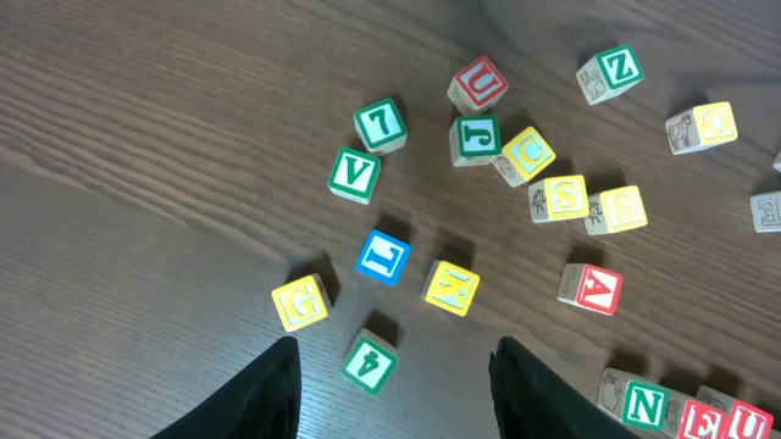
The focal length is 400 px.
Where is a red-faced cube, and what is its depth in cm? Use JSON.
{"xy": [478, 84], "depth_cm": 28.6}
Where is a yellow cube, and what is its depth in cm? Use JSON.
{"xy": [302, 303], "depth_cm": 26.6}
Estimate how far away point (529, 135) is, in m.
0.28
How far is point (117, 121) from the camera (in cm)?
30.2
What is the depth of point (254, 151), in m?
0.30
